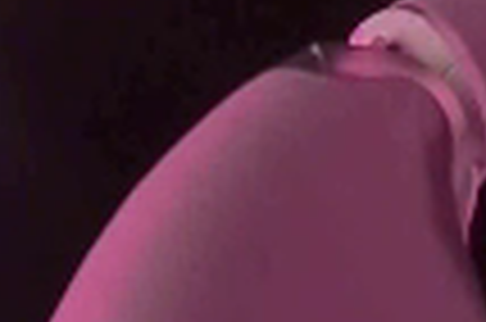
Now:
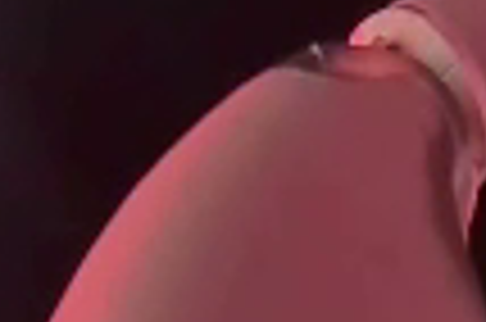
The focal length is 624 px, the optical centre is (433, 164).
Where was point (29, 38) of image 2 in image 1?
[19, 11]
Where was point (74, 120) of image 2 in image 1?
[63, 92]
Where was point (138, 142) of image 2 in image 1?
[126, 114]
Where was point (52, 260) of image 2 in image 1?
[40, 231]
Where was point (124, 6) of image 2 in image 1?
out of view
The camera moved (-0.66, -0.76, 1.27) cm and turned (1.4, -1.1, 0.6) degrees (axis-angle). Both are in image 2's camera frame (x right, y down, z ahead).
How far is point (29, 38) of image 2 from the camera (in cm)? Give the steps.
In image 1: (19, 11)
Lens distortion: too large to triangulate
Estimated depth ≈ 87.9 cm
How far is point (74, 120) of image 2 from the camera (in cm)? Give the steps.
In image 1: (63, 92)
Lens distortion: too large to triangulate
Estimated depth ≈ 80.4 cm
